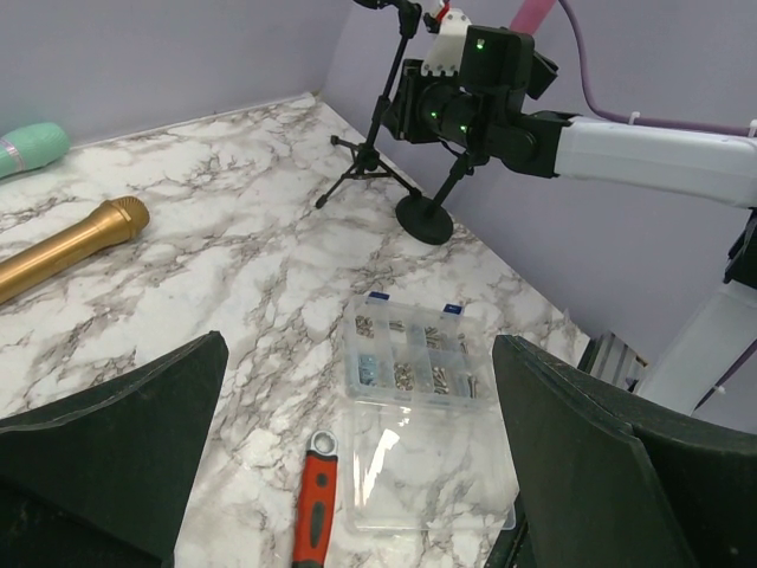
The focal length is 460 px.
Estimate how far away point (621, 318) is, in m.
0.827
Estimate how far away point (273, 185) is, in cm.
71.4
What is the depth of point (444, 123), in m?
0.532
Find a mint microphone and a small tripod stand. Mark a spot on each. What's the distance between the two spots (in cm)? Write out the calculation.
Mint microphone: at (32, 147), depth ~ 52.4 cm
Small tripod stand: at (367, 159), depth ~ 73.4 cm
Offset in the image plane ~ 37.9 cm
Depth offset = 73.4 - 52.4 = 21.0 cm
Straight-line distance = sqrt(offset in the image plane**2 + depth offset**2) = sqrt(37.9**2 + 21.0**2) = 43.3 cm
